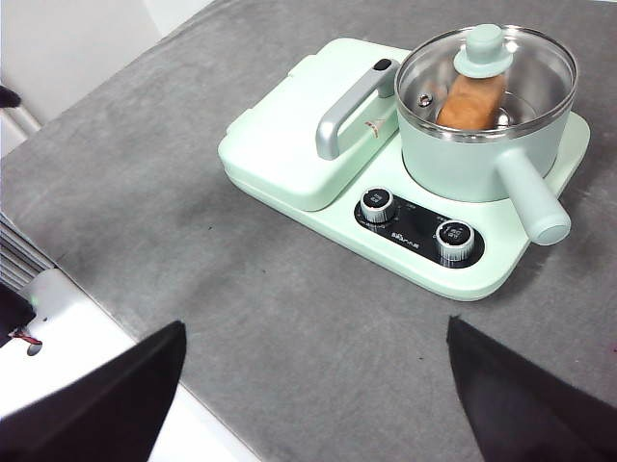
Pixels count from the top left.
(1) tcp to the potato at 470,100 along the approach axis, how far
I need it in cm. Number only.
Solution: 30.8
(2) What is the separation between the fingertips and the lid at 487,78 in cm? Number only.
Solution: 33.5
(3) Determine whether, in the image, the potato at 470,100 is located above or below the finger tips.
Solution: above
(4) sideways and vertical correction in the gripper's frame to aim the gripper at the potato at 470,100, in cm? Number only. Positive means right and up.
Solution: (14.0, 3.8)
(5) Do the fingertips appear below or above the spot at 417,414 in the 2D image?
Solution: above
